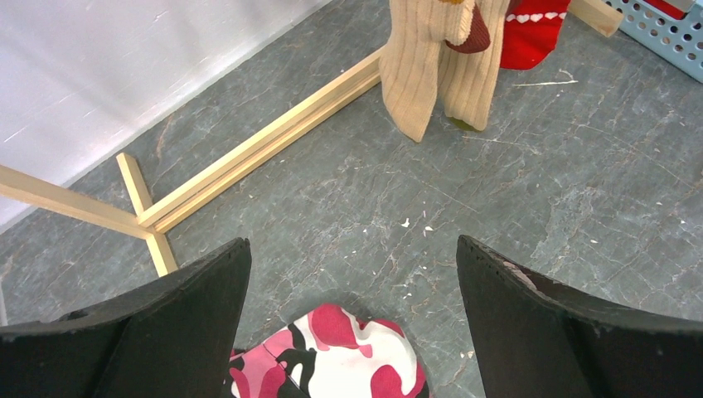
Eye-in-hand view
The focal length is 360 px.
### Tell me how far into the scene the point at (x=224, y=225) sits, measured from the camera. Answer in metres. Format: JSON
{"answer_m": 0.446}

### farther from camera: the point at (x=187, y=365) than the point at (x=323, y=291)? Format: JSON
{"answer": false}

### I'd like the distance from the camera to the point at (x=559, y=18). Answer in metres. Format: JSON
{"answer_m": 0.294}

